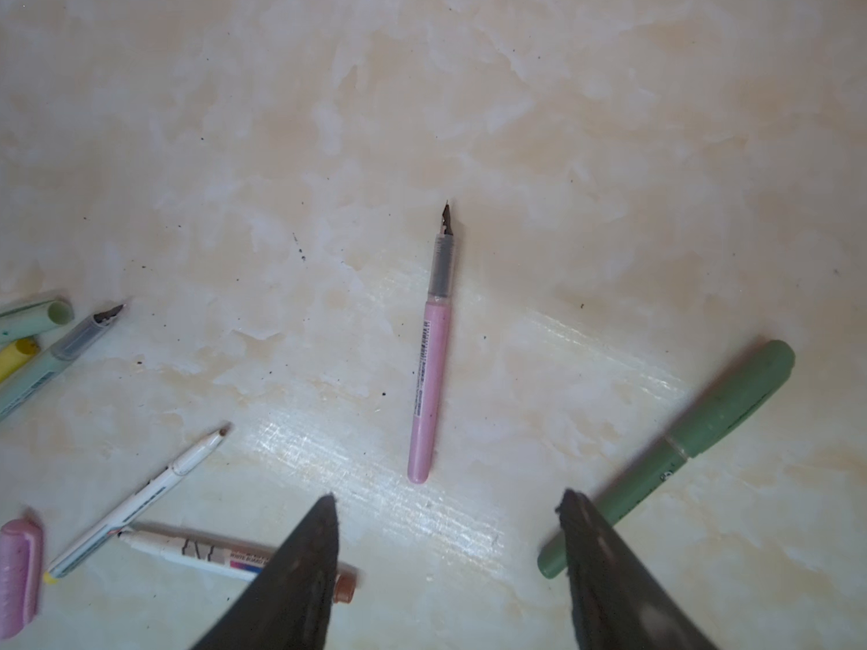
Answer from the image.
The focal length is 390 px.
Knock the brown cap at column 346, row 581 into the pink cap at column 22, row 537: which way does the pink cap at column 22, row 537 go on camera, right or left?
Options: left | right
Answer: left
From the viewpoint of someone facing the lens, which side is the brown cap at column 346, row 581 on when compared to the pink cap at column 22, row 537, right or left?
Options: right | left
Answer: left
